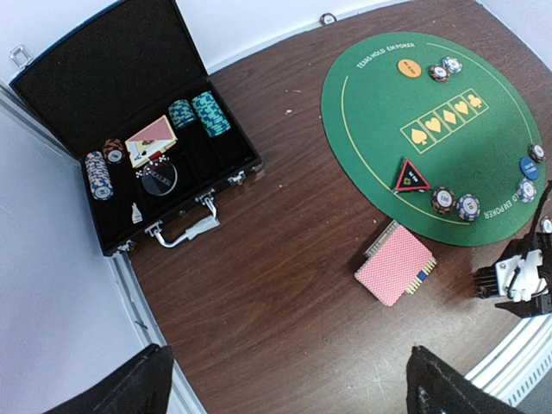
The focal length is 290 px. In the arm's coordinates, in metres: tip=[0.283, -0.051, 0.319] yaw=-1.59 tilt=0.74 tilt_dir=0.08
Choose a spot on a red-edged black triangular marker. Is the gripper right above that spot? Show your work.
Red-edged black triangular marker: pixel (410, 180)
Where the gripper would land: (305, 321)
Offset right in the picture ≈ 0.168 m
Offset up in the picture ≈ 0.204 m
Picture right, in the arm's axes = (cos(yaw), sin(yaw)) = (cos(-1.59), sin(-1.59)) = (-0.019, -1.000)
Picture up, in the arm's axes = (-sin(yaw), cos(yaw)) = (1.000, -0.019)
Move = offset right × picture right + offset up × picture up = 0.168 × (-0.019, -1.000) + 0.204 × (1.000, -0.019) = (0.201, -0.172) m
New position = tip + move = (0.283, -0.051) + (0.201, -0.172) = (0.484, -0.223) m
Distance to move = √(0.201² + (-0.172)²) = 0.265 m
Lined up (within 0.02 m)? 0.265 ≥ 0.02, so no
